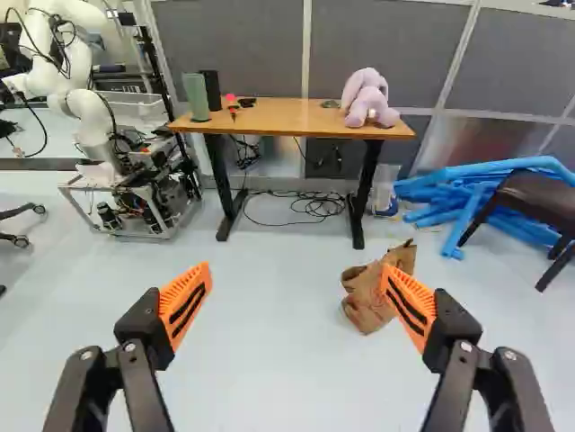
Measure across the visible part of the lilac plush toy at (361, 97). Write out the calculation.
Physical size ≈ 21.1 cm
Edge pixels: (341, 97), (387, 97)
Size in the image = 387 - 341 = 46 px
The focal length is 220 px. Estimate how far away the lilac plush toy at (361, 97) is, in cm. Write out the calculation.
Distance from the camera = focal length × physical size / size in the image = 220 × 21.1 / 46 = 100.9 cm
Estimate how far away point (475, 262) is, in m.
1.261
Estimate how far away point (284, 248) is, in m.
1.343
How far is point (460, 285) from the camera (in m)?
1.142
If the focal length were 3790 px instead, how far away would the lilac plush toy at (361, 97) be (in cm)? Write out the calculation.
Distance from the camera = focal length × physical size / size in the image = 3790 × 21.1 / 46 = 1738.5 cm
